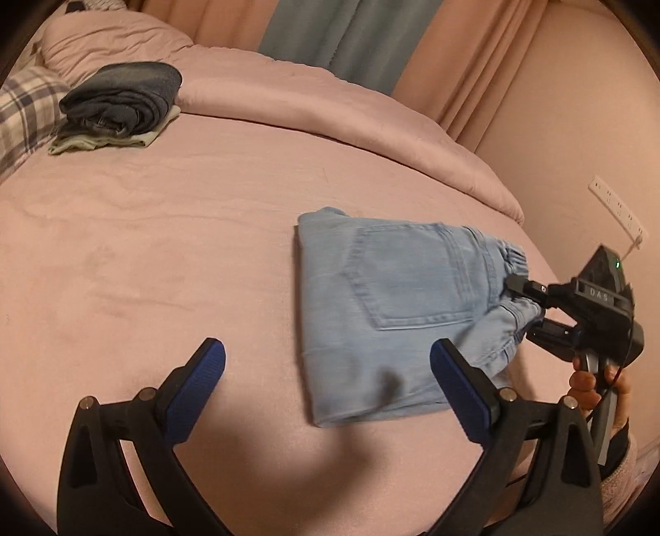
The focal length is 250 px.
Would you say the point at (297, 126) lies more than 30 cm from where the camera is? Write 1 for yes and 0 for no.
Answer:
1
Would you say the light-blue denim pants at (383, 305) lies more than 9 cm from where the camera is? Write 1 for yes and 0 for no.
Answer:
1
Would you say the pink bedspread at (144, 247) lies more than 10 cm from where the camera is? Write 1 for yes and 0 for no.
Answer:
1
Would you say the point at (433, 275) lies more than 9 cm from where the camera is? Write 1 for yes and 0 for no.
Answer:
1
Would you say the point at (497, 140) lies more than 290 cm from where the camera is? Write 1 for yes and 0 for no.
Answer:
0
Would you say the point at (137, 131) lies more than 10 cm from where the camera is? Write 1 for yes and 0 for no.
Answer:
1
